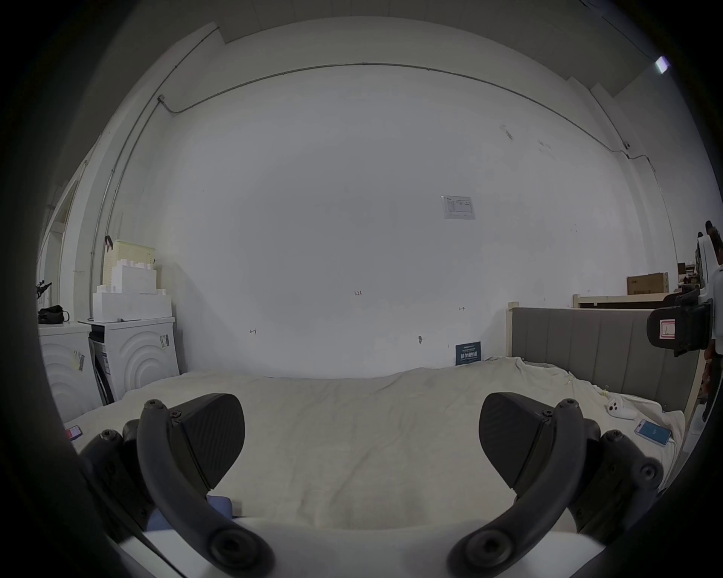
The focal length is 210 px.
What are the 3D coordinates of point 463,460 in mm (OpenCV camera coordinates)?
(249, 419, 375)

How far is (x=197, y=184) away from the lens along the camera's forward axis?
1206 millimetres

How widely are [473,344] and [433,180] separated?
106.4cm

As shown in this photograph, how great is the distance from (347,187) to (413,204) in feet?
1.369

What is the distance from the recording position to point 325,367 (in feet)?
3.761

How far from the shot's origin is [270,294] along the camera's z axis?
117.0 cm

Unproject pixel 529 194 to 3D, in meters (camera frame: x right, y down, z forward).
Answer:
(1.300, -0.740, 1.216)

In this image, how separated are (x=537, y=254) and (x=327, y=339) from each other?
1.561 metres

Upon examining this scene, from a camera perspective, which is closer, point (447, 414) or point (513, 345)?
point (447, 414)

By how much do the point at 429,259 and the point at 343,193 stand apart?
642 mm

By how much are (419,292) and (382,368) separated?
47.9 centimetres

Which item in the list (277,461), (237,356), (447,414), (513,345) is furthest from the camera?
(237,356)

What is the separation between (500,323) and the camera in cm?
117.1

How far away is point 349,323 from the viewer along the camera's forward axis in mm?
1165

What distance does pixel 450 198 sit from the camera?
47.59 inches

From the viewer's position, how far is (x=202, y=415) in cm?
5.5

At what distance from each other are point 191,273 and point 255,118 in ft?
4.375

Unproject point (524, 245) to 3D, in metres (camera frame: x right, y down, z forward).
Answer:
(1.141, -0.314, 1.199)

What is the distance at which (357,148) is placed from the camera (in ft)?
4.009

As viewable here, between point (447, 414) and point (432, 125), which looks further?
point (432, 125)

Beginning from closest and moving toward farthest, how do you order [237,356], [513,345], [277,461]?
[277,461] < [513,345] < [237,356]

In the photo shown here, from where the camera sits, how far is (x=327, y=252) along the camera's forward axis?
3.892 feet

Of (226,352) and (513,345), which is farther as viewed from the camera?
(226,352)
